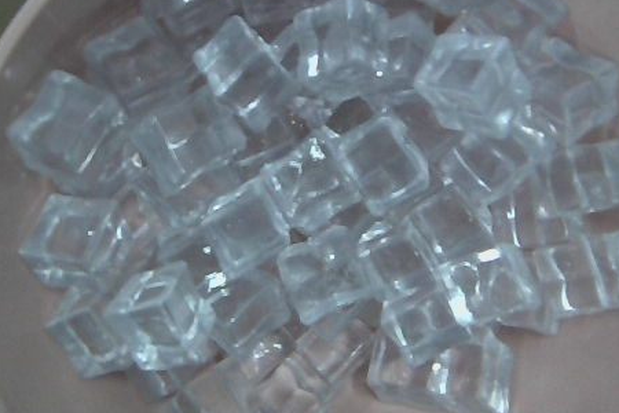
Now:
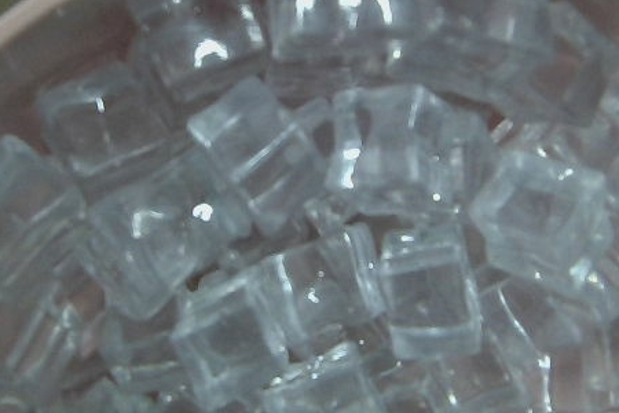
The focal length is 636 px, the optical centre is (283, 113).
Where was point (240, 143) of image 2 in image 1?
[230, 63]
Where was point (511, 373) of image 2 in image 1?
[479, 219]
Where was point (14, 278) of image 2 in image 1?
[80, 185]
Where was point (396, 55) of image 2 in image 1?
out of view
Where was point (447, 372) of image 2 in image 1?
[427, 225]
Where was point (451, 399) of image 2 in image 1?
[434, 247]
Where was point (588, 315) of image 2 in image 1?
[529, 162]
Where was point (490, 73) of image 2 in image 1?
out of view
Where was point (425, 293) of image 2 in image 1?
[395, 160]
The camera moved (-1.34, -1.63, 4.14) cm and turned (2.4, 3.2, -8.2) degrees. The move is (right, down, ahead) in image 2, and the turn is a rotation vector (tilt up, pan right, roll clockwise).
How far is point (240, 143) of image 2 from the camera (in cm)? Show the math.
Same point in image 1: (230, 63)
Lens distortion: small
Corrected for the turn = (230, 63) rotated by (-2.4, -3.2, 8.2) degrees = (200, 80)
Parallax in y = 80 − 143 = -63 px
Pixels from centre = 80 − 113 = -33 px
Depth = (focal length × move down − pixels from centre × move ahead) ÷ parallax = (636 × (-1.63) − (-33) × 4.14) ÷ (-63) = (-1036.68 − (-136.62)) ÷ (-63) = -900.06 ÷ (-63) = 14.3 cm
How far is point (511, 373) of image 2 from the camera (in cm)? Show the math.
Same point in image 1: (479, 219)
Lens distortion: small
Corrected for the turn = (479, 219) rotated by (-2.4, -3.2, 8.2) degrees = (424, 269)
Parallax in y = 269 − 373 = -104 px
Pixels from centre = 269 − 113 = 156 px
Depth = (focal length × move down − pixels from centre × move ahead) ÷ parallax = (636 × (-1.63) − 156 × 4.14) ÷ (-104) = (-1036.68 − 645.84) ÷ (-104) = -1682.52 ÷ (-104) = 16.2 cm
